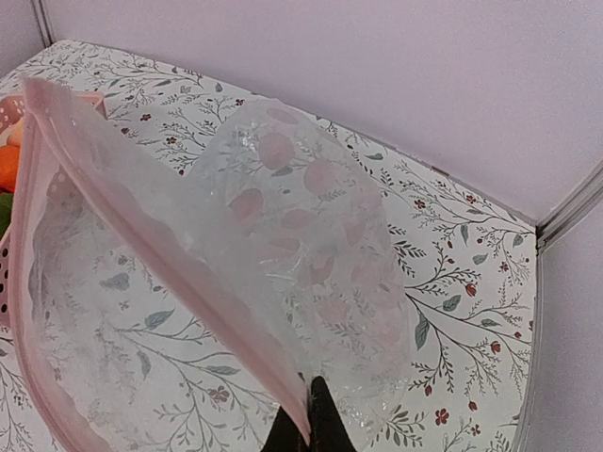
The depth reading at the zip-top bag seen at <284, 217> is 335 mm.
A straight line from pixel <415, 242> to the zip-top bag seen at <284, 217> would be 156 mm long.
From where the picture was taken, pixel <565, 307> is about 322 mm away.
